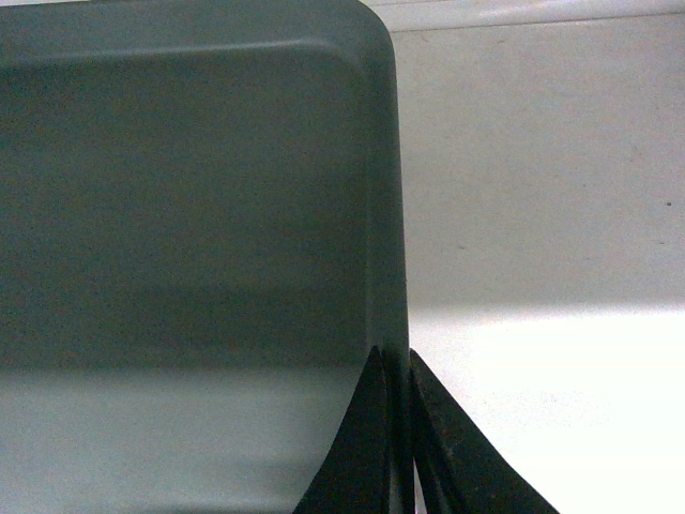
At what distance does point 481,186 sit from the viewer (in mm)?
238

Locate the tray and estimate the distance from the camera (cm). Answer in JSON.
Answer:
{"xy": [194, 214], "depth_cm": 13.0}

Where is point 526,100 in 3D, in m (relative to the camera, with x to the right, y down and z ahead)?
(0.110, -0.102, 0.266)

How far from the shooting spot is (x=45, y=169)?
14.3 centimetres

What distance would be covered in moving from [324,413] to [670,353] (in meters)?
0.171

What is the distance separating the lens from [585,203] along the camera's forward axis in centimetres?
22.7

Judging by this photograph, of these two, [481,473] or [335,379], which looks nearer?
[481,473]

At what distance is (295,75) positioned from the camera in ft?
0.492

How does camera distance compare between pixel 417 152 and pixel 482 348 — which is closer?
pixel 482 348

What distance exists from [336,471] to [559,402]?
15.0 cm

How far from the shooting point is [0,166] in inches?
5.75

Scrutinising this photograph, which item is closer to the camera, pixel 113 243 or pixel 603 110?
pixel 113 243

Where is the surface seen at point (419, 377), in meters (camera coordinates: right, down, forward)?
(0.014, 0.023, 0.086)

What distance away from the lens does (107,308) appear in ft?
0.385

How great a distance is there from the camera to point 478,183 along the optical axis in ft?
0.785

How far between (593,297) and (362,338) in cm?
14.6

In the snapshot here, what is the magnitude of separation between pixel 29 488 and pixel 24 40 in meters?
0.161

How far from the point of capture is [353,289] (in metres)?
0.115
